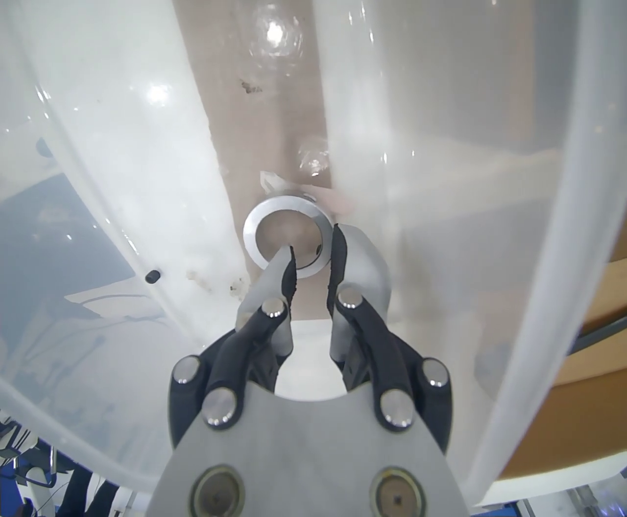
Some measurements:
From the camera, how far is the spot at pixel (123, 485)? Roughly is fine. -> ~0.12 meters
Does the spot at pixel (257, 229) lie farther from the camera than the spot at pixel (188, 301)? Yes or no? -> No
What's the depth of the small black screw @ (153, 275) in this frame? Roughly is fine. -> ~0.16 meters
How much distance separates the camera from the spot at pixel (332, 235)? Roughly is fine. -> ~0.12 meters
For this image, is the camera closer to the spot at pixel (110, 255) or not, when compared with the spot at pixel (472, 115)? Yes or no? -> No
Depth estimate for the spot at pixel (400, 178), please. Roughly is fine. -> ~0.12 meters
